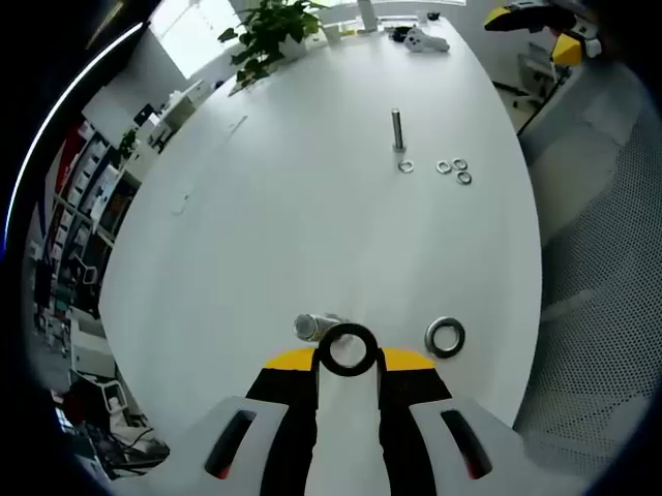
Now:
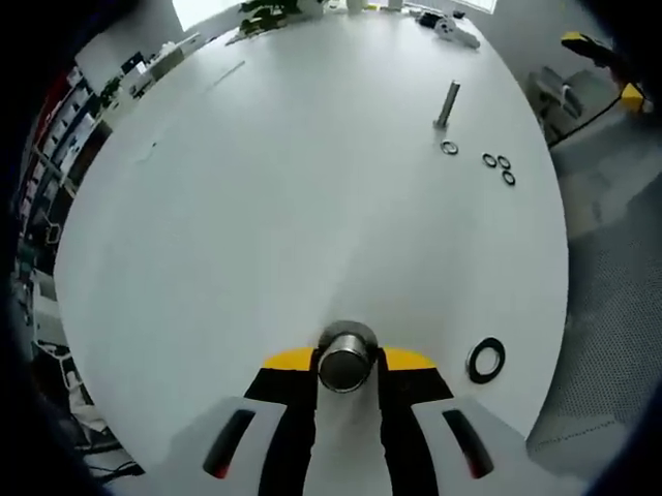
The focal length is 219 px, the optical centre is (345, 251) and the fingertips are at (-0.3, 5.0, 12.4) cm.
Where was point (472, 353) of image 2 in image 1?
[431, 331]
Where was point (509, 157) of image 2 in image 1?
[465, 158]
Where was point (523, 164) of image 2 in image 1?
[483, 159]
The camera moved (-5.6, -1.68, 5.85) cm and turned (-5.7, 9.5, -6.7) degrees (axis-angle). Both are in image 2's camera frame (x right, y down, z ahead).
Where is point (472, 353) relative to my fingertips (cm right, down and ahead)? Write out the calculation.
Same point in image 1: (431, 331)
Lens distortion: too large to triangulate
Depth ≈ 12.6 cm
Right of the camera ≈ 9.2 cm
Down from the camera ≈ 7.4 cm
From the fingertips = (right, down, depth) − fingertips = (9.2, 7.4, 12.6) − (-0.3, 5.0, 12.4) = (9.5, 2.4, 0.2) cm
Between the fingers? no
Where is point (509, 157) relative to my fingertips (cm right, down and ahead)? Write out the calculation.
Same point in image 1: (465, 158)
Lens distortion: too large to triangulate
Depth ≈ 18.0 cm
Right of the camera ≈ 18.6 cm
Down from the camera ≈ -10.7 cm
From the fingertips = (right, down, depth) − fingertips = (18.6, -10.7, 18.0) − (-0.3, 5.0, 12.4) = (18.9, -15.7, 5.6) cm
Between the fingers? no
